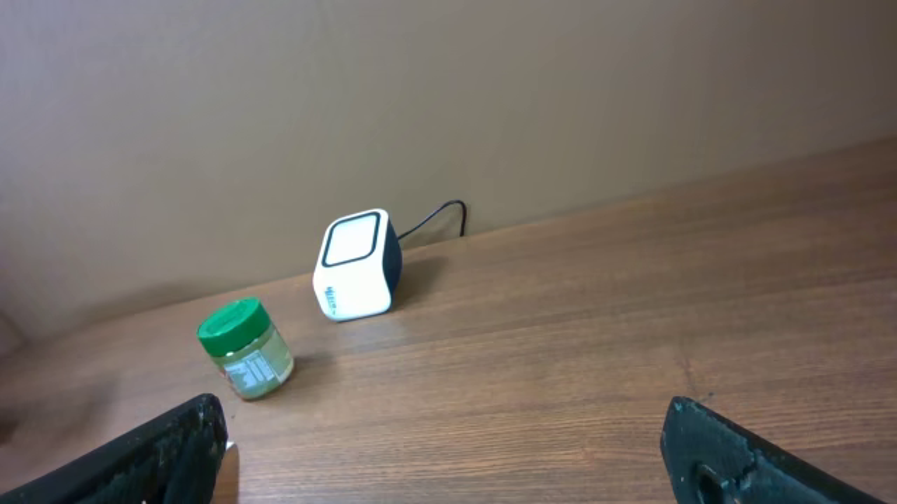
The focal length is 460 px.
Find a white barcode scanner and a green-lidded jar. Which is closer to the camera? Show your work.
White barcode scanner: pixel (359, 258), depth ~ 52.3 cm
Green-lidded jar: pixel (238, 335), depth ~ 42.5 cm
Comparison: 42.5 < 52.3
Answer: green-lidded jar
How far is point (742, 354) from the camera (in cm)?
31.7
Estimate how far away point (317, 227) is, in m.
0.686
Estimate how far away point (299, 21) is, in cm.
55.2
